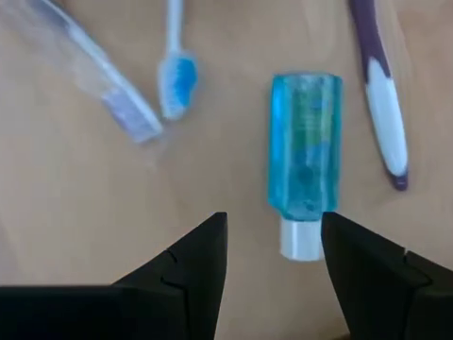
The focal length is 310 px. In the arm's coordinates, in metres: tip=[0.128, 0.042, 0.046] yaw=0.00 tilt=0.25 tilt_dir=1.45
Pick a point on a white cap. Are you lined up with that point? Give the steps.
White cap: pixel (301, 241)
Going straight down, the gripper lands at: (261, 194)
Gap right in the picture ≈ 0.017 m
Gap up in the picture ≈ -0.019 m
Picture right, in the arm's axes = (cos(yaw), sin(yaw)) = (cos(0.00), sin(0.00)) = (1.000, 0.000)
Picture up, in the arm's axes = (-sin(yaw), cos(yaw)) = (0.000, 1.000)
Move = gap right × picture right + gap up × picture up = 0.017 × (1.000, 0.000) + (-0.019) × (0.000, 1.000) = (0.017, -0.019) m
Goal = tip + move = (0.128, 0.042) + (0.017, -0.019) = (0.145, 0.023) m
Distance to move = √(0.017² + (-0.019)²) = 0.025 m
Lined up (within 0.02 m)? 0.025 ≥ 0.02, so no
